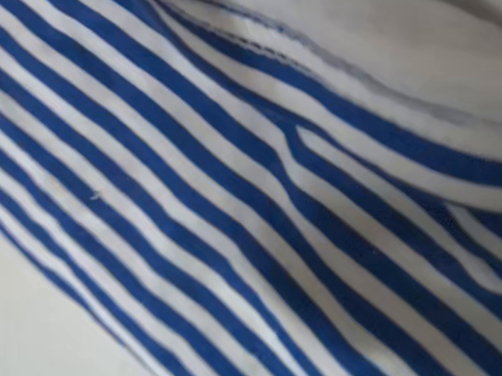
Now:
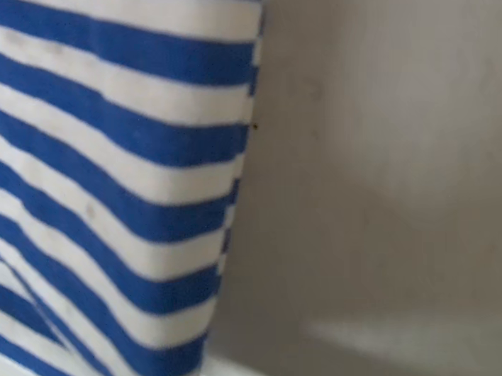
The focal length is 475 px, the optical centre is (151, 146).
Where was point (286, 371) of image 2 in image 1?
out of view
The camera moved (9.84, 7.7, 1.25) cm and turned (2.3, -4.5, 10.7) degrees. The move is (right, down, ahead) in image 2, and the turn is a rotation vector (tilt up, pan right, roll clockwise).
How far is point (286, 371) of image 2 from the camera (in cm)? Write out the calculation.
Same point in image 1: out of view, so can't triangulate
Depth by eye: about 9.9 cm
